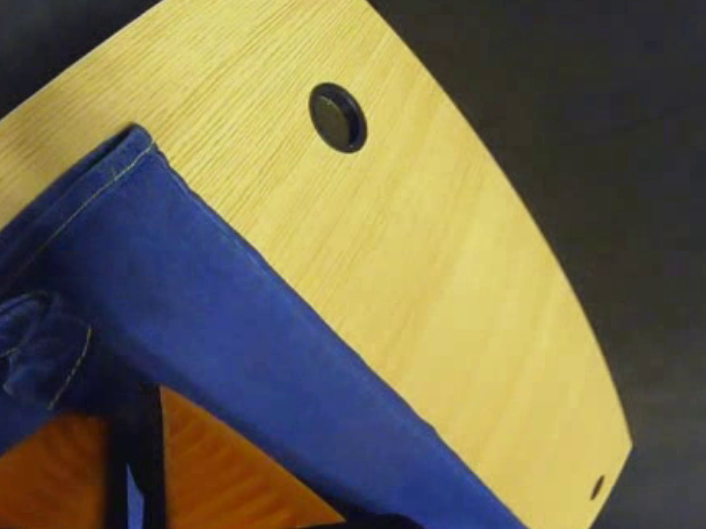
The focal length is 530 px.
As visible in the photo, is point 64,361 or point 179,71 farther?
point 179,71

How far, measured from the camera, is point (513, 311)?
54.8 centimetres

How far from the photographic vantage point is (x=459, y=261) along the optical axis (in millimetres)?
474

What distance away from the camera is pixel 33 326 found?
0.197m

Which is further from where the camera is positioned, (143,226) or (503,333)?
(503,333)

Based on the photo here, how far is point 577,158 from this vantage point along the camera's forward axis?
1.651ft

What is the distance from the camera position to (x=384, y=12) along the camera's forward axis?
43.6cm

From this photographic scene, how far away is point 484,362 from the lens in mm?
491

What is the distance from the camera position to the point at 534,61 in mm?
421

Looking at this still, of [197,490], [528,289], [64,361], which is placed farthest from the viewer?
[528,289]

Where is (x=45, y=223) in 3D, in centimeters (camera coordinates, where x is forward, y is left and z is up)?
(21.0, 14.0, 1.9)

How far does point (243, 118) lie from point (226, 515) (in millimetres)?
279

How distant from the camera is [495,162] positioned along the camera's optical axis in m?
0.557

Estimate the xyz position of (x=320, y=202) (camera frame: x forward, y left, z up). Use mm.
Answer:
(354, 22, 47)

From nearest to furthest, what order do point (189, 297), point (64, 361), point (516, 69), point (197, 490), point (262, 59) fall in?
point (197, 490) < point (64, 361) < point (189, 297) < point (262, 59) < point (516, 69)

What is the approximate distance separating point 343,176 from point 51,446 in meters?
0.305

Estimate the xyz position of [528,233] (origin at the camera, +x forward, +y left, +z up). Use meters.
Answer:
(0.597, -0.210, 0.031)

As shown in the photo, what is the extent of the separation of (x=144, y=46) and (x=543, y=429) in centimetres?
63.0

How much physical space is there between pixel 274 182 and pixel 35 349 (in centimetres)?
18.8

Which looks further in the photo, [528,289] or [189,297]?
[528,289]

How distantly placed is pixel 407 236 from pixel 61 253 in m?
0.272

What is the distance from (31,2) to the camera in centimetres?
42.7

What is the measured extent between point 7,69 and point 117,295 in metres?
0.525
